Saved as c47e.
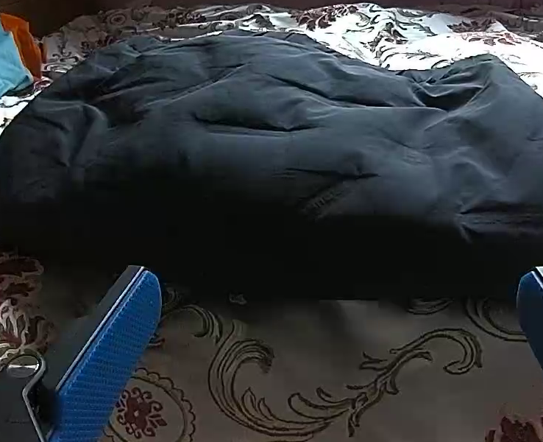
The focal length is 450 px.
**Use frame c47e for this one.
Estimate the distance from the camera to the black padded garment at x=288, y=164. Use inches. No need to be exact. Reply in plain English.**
Relative to the camera, the black padded garment at x=288, y=164 sits at a depth of 11 inches.

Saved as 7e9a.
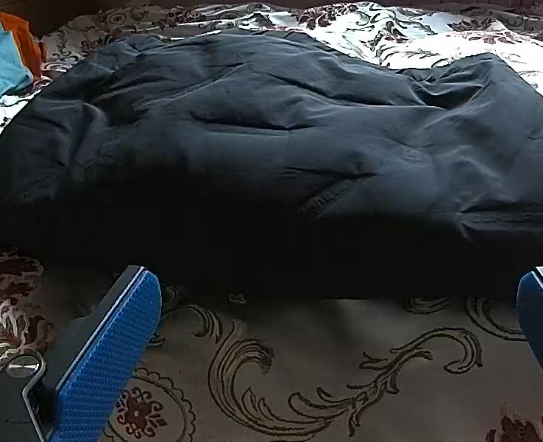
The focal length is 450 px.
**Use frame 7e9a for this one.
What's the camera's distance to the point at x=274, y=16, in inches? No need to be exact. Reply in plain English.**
The picture puts the point at x=274, y=16 at a depth of 47 inches.

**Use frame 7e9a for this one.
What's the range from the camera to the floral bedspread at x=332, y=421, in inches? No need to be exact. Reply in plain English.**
The camera is separated from the floral bedspread at x=332, y=421 by 9 inches.

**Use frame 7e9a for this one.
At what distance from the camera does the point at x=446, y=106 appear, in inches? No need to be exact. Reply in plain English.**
Measured from the camera, the point at x=446, y=106 is 13 inches away.

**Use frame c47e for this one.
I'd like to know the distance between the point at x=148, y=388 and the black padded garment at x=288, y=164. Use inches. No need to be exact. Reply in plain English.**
The Euclidean distance from the point at x=148, y=388 to the black padded garment at x=288, y=164 measures 7 inches.

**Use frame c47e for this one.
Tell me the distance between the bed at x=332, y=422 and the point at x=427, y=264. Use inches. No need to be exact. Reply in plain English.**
The point at x=427, y=264 lies at a distance from the bed at x=332, y=422 of about 4 inches.

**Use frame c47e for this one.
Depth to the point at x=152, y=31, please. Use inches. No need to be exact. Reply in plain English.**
Looking through the camera, the point at x=152, y=31 is about 51 inches away.

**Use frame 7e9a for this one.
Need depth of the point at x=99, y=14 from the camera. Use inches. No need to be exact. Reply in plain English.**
The camera's distance to the point at x=99, y=14 comes out to 59 inches.

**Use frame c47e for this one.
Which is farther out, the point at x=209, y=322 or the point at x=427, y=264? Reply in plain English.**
Looking at the point at x=209, y=322 and the point at x=427, y=264, the one further back is the point at x=209, y=322.

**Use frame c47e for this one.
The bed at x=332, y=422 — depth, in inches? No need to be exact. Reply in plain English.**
The camera sees the bed at x=332, y=422 at a depth of 9 inches.

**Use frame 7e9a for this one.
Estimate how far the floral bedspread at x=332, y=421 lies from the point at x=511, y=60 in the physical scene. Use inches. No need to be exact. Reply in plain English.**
Going straight from the point at x=511, y=60 to the floral bedspread at x=332, y=421 covers 23 inches.

